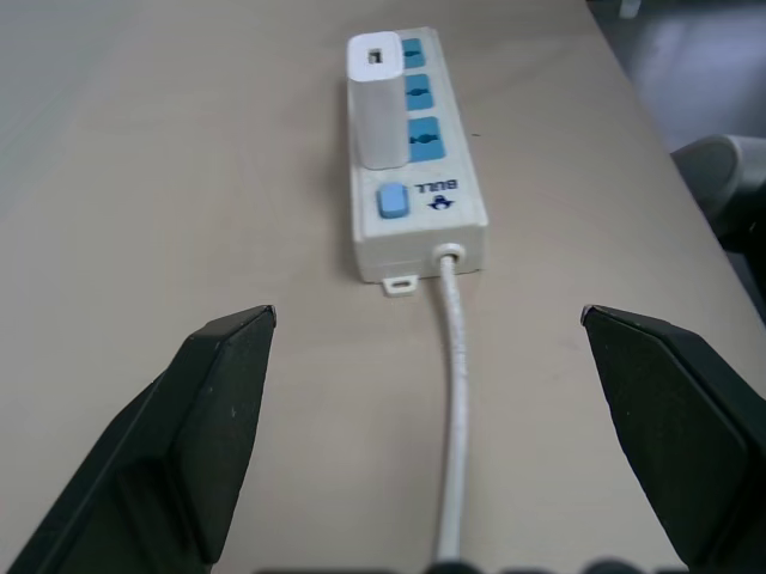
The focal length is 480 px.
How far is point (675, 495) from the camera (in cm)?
7.1
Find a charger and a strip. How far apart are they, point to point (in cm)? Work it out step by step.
Charger: at (378, 102), depth ≈ 19.4 cm
Strip: at (420, 214), depth ≈ 20.3 cm
Gap across the image ≈ 4.9 cm
Depth gap = 20.3 - 19.4 = 0.9 cm
Distance = sqrt(gap across the image^2 + depth gap^2) = sqrt(4.9^2 + 0.9^2) = 5.0 cm
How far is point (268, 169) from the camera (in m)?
0.26
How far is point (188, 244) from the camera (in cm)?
23.4
